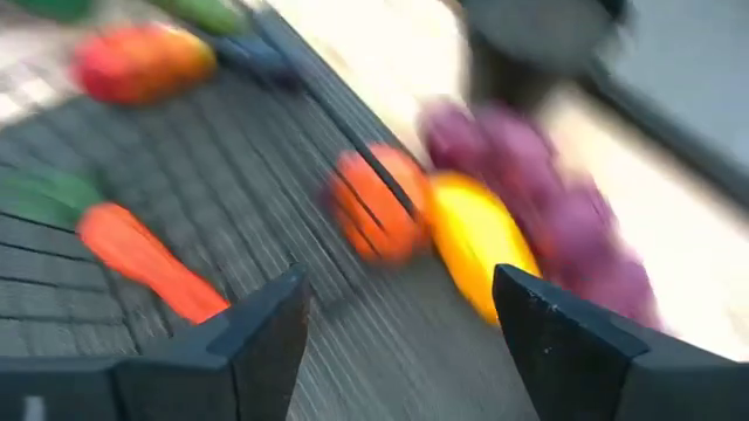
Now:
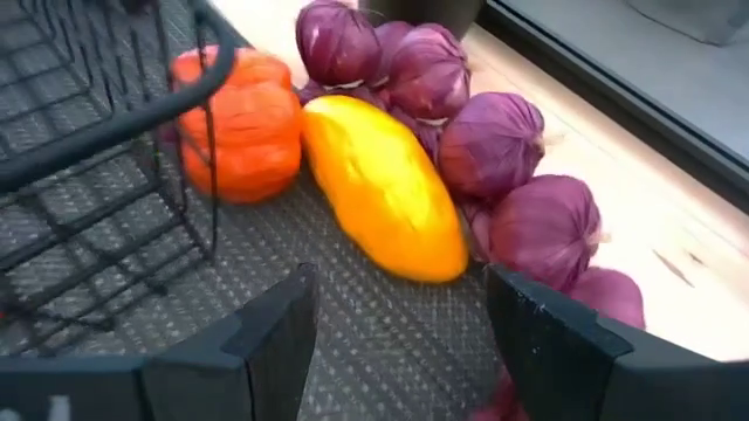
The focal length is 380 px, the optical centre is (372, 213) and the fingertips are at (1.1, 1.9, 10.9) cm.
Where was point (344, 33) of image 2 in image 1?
[463, 143]
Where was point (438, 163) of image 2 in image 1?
[533, 237]
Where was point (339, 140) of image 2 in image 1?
[454, 220]
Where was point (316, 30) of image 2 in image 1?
[445, 144]
